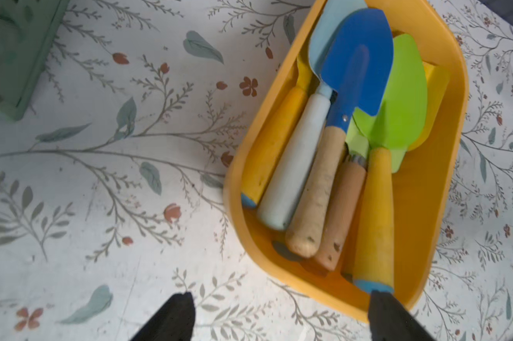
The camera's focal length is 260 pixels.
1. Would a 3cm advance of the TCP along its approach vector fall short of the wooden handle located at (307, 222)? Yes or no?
Yes
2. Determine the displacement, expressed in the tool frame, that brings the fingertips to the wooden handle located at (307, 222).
Right by 2.0cm, down by 2.1cm, forward by 6.9cm
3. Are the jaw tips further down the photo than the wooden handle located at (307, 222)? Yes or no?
Yes
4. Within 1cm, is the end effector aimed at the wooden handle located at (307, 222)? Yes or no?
No
